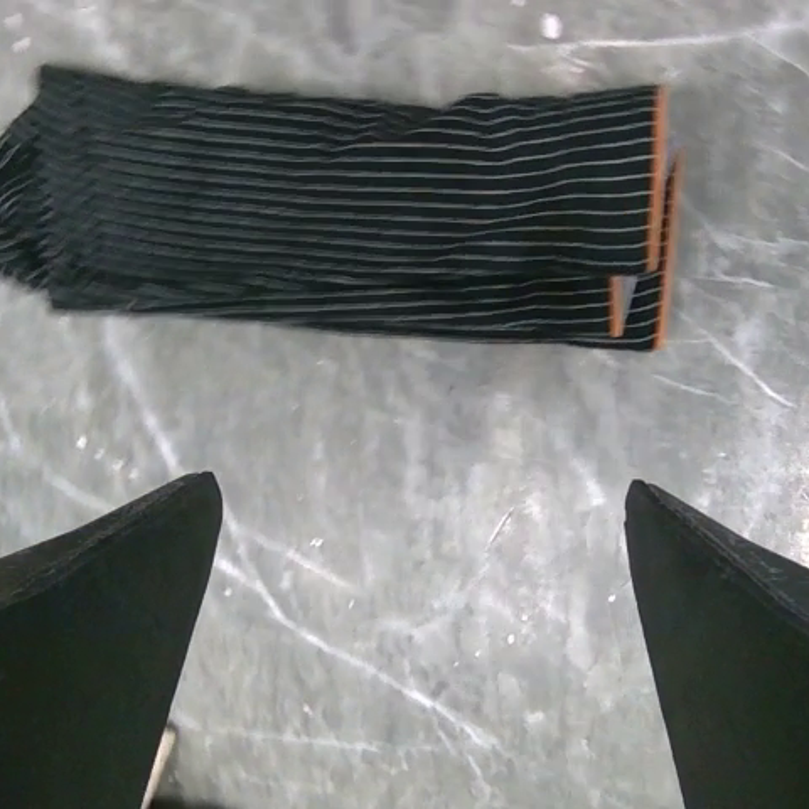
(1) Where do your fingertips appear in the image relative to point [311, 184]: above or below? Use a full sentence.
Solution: The fingertips appear below point [311, 184] in the image.
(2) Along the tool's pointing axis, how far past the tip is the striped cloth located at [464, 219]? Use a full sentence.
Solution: Looking down the gripper's axis, the fingertips are behind the striped cloth located at [464, 219] by 129 mm.
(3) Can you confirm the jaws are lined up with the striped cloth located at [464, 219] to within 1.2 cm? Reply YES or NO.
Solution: NO
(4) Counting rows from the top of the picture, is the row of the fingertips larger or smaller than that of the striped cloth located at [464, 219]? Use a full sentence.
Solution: The row number is larger for the fingertips.
